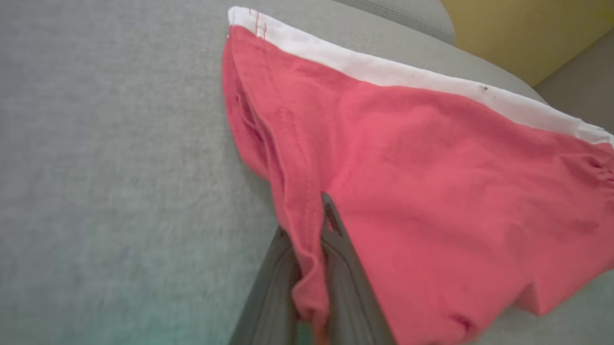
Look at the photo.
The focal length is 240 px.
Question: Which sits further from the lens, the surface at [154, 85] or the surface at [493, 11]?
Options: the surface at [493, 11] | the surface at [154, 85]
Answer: the surface at [493, 11]

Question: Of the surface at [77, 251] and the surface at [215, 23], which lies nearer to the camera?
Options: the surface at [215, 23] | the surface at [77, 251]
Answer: the surface at [77, 251]

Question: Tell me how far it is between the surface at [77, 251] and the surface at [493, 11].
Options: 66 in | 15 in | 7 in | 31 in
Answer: 31 in

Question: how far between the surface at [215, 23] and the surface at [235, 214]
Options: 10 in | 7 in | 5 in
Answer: 5 in

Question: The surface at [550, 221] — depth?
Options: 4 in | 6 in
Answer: 6 in

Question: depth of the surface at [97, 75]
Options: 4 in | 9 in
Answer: 4 in

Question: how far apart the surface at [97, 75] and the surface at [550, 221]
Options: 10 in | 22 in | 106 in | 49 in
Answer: 10 in

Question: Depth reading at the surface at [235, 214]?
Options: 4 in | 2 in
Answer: 4 in

